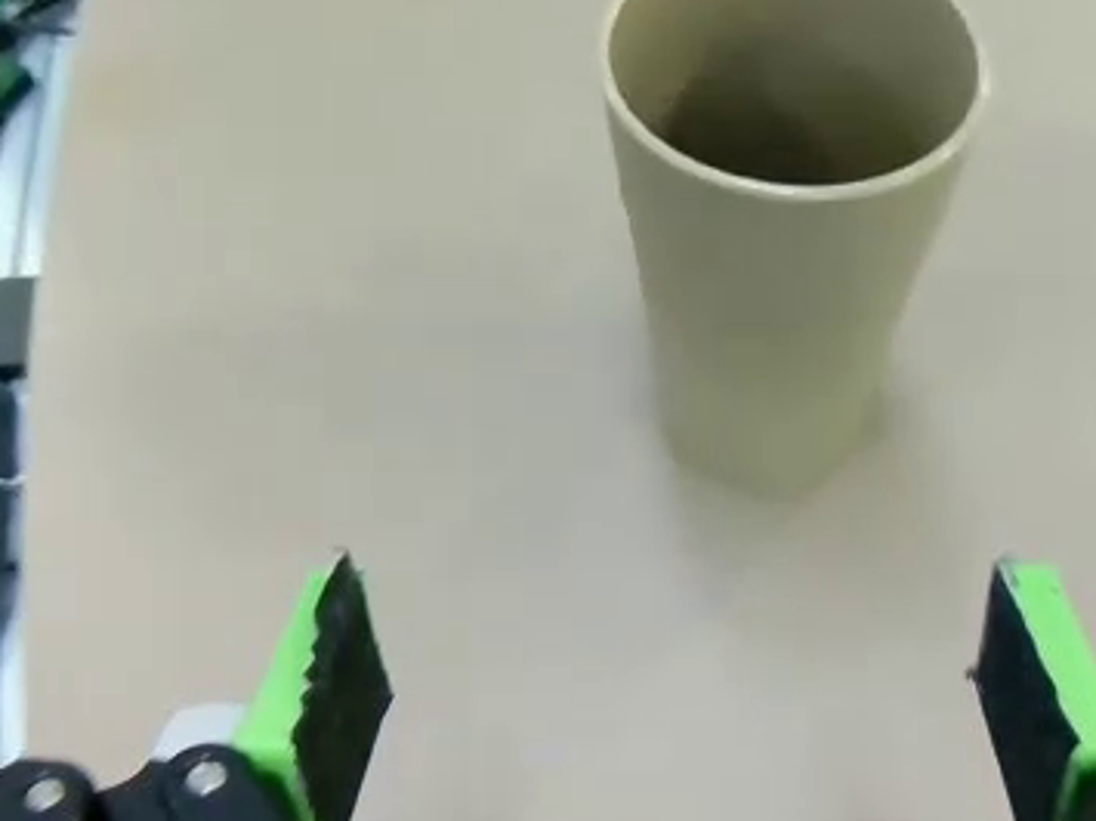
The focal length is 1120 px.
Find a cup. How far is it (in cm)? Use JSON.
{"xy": [788, 72], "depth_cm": 29.7}
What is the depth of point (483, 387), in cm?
37.0
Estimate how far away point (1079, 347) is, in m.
0.38
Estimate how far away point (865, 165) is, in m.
0.31
